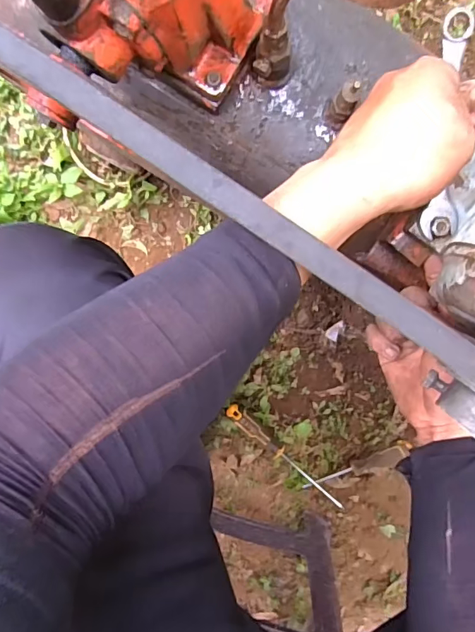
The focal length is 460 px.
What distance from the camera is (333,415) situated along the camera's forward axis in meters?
0.710

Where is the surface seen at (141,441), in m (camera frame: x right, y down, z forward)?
(-0.045, 0.059, 0.214)

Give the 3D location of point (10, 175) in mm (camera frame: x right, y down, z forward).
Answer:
(-316, -195, 633)

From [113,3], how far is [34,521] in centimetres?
26.3

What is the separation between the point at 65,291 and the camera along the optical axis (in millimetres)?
249

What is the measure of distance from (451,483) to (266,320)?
21.1 cm

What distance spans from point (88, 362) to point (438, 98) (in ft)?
0.772

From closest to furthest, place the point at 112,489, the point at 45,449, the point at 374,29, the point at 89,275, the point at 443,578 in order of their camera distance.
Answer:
the point at 45,449 → the point at 112,489 → the point at 89,275 → the point at 443,578 → the point at 374,29

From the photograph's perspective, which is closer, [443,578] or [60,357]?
[60,357]

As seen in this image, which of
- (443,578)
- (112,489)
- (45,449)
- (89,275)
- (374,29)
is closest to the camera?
(45,449)

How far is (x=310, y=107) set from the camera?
14.53 inches

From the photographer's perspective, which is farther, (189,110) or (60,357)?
(189,110)

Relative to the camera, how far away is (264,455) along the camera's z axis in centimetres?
72.3

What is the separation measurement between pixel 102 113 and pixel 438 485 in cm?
33.7

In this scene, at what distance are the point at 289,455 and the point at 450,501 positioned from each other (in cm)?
40.5

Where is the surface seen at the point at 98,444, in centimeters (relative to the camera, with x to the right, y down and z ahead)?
(-6.0, 5.5, 19.6)

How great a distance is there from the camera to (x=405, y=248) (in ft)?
1.152

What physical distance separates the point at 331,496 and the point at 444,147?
614 mm

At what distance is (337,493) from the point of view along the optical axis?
740 millimetres

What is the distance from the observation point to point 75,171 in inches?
24.04

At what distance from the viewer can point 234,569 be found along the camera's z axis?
2.501 ft

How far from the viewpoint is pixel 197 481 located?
351 millimetres

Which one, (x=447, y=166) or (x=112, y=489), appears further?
(x=447, y=166)
